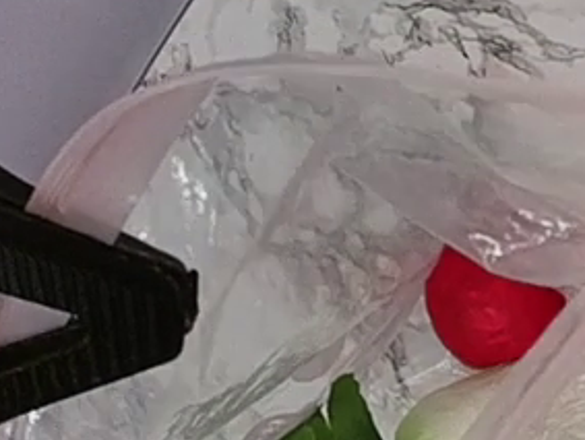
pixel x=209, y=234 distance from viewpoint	0.505 metres
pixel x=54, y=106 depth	0.643 metres
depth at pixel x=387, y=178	0.410 metres
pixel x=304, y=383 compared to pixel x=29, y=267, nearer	pixel x=29, y=267
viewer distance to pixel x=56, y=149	0.663 metres
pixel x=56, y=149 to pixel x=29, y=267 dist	0.596 metres
